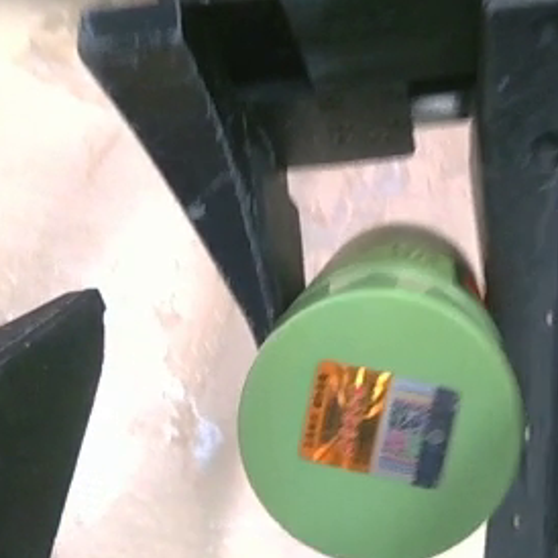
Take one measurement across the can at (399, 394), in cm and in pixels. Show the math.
Actual span ≈ 4.9 cm
Endpoints: (243, 461), (501, 351)
Apparent span = sqrt((501 - 243)^2 + (461 - 351)^2) = 280 px
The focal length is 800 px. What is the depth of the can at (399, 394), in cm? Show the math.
Depth = focal length * actual span / apparent span = 800 * 4.9 / 280 = 14.0 cm
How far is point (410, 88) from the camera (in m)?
0.202
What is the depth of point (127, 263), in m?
0.399
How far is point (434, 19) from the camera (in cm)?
16.7
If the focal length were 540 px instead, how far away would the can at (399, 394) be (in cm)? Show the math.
Depth = focal length * actual span / apparent span = 540 * 4.9 / 280 = 9.4 cm
